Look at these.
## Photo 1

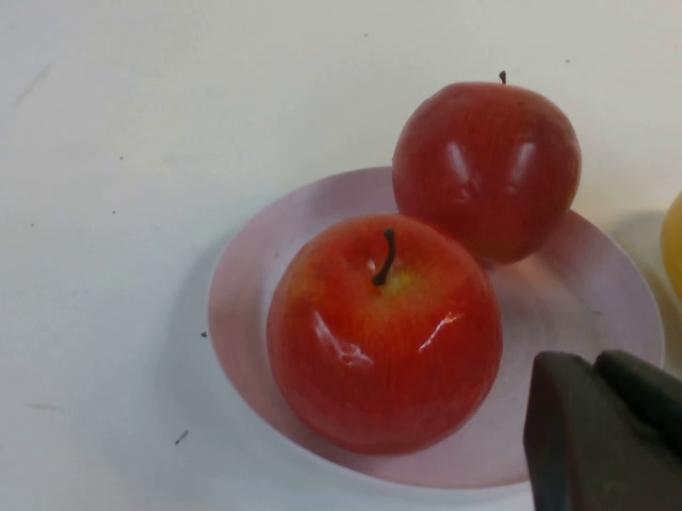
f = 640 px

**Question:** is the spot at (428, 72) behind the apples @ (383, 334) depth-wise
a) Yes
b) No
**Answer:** a) Yes

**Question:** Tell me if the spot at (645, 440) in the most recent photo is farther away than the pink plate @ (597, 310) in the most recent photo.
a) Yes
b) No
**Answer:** b) No

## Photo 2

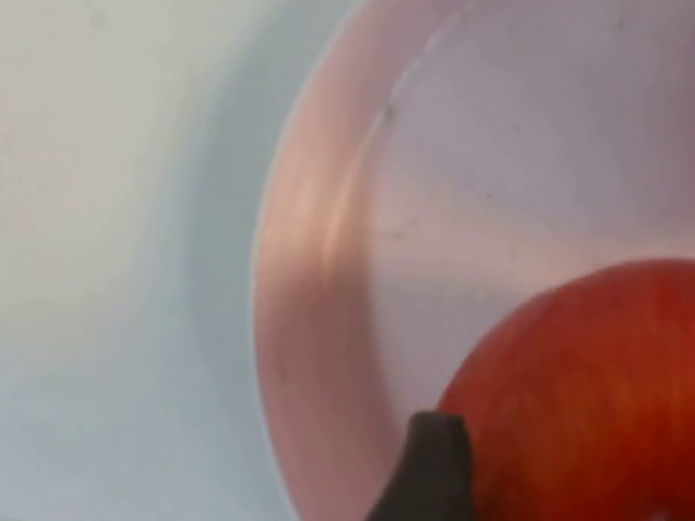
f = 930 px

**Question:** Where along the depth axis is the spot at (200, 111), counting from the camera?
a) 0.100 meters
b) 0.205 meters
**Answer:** b) 0.205 meters

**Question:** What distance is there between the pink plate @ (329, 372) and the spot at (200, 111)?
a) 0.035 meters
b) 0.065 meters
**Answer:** b) 0.065 meters

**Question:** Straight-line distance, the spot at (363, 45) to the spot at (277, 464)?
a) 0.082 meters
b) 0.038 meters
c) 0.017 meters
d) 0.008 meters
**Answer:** a) 0.082 meters

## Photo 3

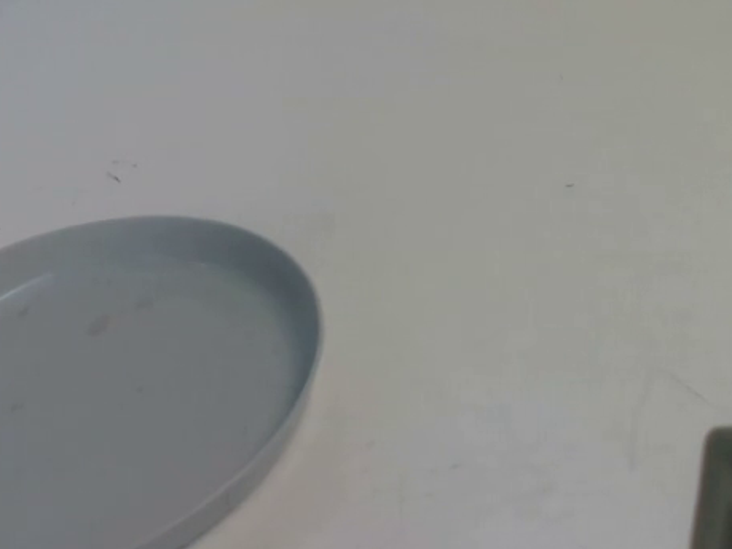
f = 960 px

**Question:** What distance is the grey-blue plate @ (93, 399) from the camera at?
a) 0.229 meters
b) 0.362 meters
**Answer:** b) 0.362 meters

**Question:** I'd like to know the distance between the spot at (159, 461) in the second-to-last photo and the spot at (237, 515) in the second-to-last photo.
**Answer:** 0.021 meters

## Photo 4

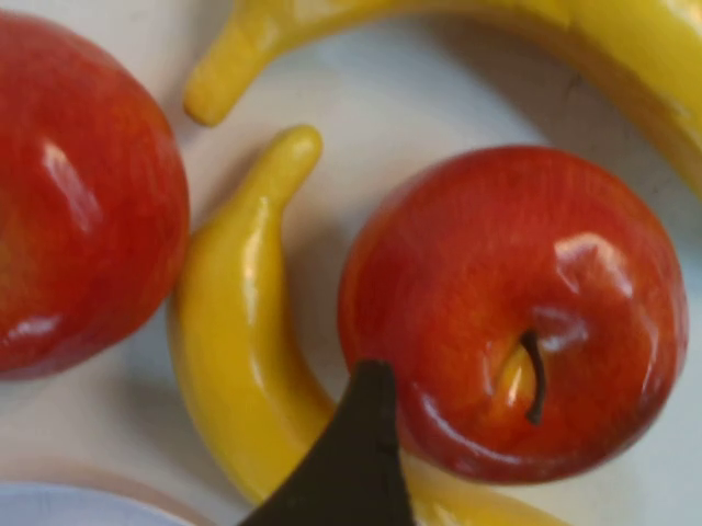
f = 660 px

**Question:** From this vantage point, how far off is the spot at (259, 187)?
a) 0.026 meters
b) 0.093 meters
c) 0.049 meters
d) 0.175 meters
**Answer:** d) 0.175 meters

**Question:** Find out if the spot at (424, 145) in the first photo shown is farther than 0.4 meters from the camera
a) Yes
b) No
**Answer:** b) No

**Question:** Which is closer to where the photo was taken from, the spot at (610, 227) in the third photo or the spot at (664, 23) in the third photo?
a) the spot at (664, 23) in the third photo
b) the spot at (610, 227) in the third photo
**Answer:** b) the spot at (610, 227) in the third photo

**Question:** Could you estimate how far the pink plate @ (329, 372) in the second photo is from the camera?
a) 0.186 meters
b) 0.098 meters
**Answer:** a) 0.186 meters

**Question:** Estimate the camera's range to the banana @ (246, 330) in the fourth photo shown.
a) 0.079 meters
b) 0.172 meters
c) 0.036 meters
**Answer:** b) 0.172 meters

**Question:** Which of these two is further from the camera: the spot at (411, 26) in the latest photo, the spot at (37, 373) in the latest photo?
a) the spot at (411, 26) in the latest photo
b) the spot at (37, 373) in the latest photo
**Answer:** a) the spot at (411, 26) in the latest photo

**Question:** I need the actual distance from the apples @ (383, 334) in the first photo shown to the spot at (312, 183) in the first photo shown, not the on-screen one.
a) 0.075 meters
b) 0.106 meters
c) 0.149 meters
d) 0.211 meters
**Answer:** c) 0.149 meters

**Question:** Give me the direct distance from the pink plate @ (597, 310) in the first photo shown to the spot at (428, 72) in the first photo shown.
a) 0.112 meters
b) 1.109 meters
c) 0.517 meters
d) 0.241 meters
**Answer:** d) 0.241 meters

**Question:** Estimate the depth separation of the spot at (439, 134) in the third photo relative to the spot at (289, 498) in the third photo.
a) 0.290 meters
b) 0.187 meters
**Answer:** b) 0.187 meters

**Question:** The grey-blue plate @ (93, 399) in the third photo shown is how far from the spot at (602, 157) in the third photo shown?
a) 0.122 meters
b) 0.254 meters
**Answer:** b) 0.254 meters

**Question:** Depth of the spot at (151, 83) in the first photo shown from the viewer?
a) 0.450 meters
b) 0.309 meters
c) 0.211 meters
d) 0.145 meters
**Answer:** a) 0.450 meters

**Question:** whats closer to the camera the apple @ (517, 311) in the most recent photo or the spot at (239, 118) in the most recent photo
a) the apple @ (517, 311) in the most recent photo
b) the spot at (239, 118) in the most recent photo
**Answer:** a) the apple @ (517, 311) in the most recent photo

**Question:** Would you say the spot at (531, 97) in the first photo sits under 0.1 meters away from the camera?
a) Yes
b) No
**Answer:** b) No

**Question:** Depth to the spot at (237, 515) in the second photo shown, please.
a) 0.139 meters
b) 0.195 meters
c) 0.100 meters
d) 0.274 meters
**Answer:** b) 0.195 meters

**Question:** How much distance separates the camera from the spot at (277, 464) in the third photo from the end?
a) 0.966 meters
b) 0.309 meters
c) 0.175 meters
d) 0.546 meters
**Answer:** c) 0.175 meters

